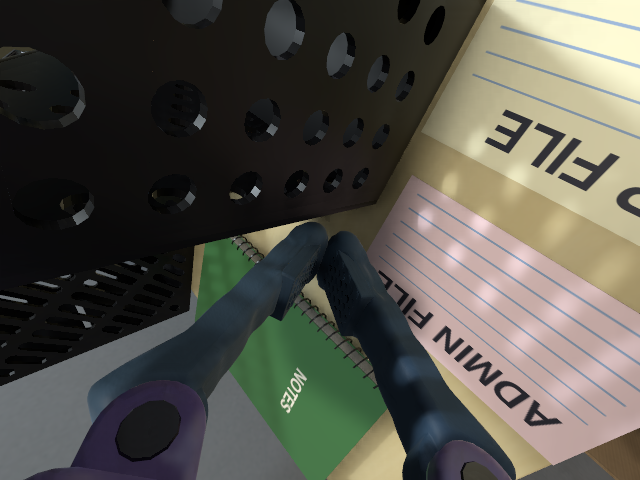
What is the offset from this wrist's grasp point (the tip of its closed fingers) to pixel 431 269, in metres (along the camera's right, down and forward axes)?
(0.056, 0.010, 0.008)

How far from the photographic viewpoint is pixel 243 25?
0.054 m

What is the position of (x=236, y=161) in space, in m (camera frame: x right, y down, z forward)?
(-0.022, -0.020, 0.072)

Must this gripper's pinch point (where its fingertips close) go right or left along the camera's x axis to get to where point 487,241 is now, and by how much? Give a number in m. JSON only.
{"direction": "right", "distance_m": 0.074}

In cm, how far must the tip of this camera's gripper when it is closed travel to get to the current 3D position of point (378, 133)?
6.7

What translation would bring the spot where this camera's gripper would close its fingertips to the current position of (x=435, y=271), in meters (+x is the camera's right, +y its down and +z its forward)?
(0.058, 0.011, 0.007)

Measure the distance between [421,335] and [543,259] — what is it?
71mm

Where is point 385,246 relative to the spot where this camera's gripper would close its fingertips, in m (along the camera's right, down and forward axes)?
(0.036, -0.001, 0.022)

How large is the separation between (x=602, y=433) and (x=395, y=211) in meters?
0.124

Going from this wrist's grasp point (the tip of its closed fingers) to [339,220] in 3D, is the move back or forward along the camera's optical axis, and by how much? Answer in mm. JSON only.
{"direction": "forward", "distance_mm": 41}

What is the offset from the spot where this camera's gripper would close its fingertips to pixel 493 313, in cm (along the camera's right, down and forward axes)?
(7.9, 2.9, -0.7)

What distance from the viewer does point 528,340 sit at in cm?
12.2

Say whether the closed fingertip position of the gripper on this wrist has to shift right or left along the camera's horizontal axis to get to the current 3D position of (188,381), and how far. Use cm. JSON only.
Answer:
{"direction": "left", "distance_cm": 2.9}

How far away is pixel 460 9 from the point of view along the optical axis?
99 millimetres

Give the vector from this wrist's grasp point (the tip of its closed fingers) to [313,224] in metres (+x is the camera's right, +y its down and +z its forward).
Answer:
(-0.004, -0.012, -0.016)

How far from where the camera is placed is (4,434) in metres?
0.358

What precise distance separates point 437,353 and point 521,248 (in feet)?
0.232

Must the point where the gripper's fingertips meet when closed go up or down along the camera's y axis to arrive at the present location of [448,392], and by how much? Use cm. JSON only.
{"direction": "down", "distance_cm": 3.6}

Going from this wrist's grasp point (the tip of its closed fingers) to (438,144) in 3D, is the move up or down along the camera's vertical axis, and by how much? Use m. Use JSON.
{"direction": "up", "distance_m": 0.050}

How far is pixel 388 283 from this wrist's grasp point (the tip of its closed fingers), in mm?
51
